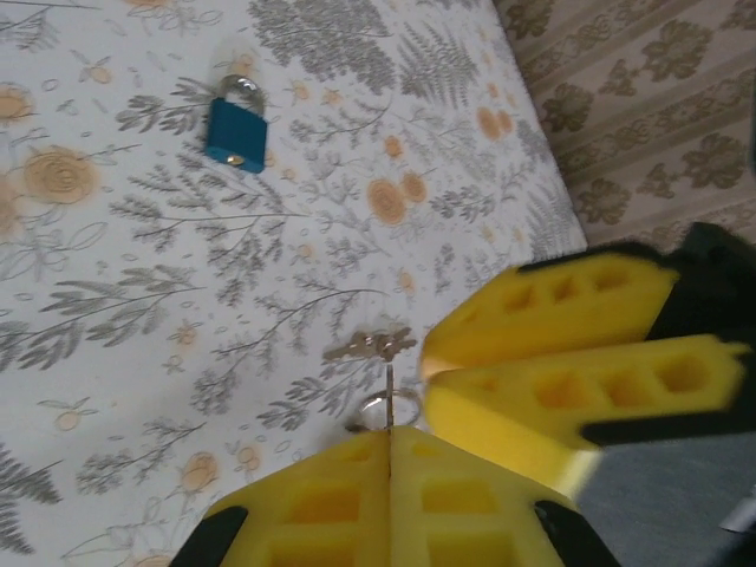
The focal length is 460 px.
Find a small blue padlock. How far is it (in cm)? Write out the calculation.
Location: (238, 130)
Edges: (209, 120), (267, 125)
Apparent size = √((267 − 209)² + (125 − 120)²) = 58 px
Physical size ≈ 3.6 cm
Distance from the camera = focal length × physical size / apparent size = 460 × 3.6 / 58 = 28.6 cm
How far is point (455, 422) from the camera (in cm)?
10.3
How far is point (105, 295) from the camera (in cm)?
22.3
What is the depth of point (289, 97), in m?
0.331
